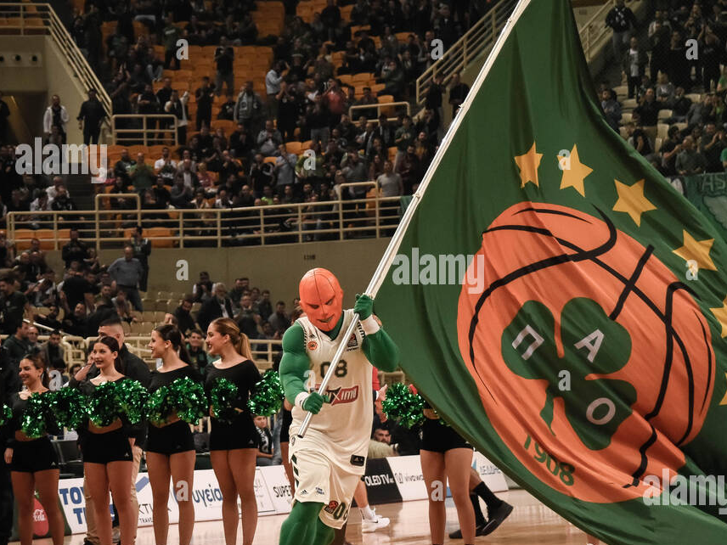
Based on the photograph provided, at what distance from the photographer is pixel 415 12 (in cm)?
3168

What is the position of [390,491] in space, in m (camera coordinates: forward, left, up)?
(19.31, -0.36, -2.96)

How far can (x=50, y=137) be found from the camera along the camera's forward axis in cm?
2977

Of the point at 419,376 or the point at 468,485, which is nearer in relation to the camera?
the point at 419,376

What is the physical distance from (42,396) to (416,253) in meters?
4.02

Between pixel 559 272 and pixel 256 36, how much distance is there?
83.2 feet

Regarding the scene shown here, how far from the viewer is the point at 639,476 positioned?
8860 mm

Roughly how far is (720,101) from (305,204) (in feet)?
25.4

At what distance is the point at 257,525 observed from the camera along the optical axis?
15896 mm

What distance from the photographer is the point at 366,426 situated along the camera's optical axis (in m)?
8.74

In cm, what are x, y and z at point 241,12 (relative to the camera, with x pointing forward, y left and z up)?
(3422, 287, 614)

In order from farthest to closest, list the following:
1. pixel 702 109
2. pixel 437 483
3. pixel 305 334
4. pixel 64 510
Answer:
pixel 702 109, pixel 64 510, pixel 437 483, pixel 305 334

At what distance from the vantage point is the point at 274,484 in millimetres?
17783

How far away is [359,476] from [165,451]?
2999mm

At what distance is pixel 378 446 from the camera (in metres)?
19.6

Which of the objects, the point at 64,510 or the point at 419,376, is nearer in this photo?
the point at 419,376

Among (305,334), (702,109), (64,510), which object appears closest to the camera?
(305,334)

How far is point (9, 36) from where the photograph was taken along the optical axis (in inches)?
1295

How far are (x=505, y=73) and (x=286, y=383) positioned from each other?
2.67 m

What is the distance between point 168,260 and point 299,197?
9.32ft

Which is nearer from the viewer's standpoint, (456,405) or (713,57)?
(456,405)

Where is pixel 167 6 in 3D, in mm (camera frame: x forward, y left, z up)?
(34057, 4577, 6236)

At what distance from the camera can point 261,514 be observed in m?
17.4
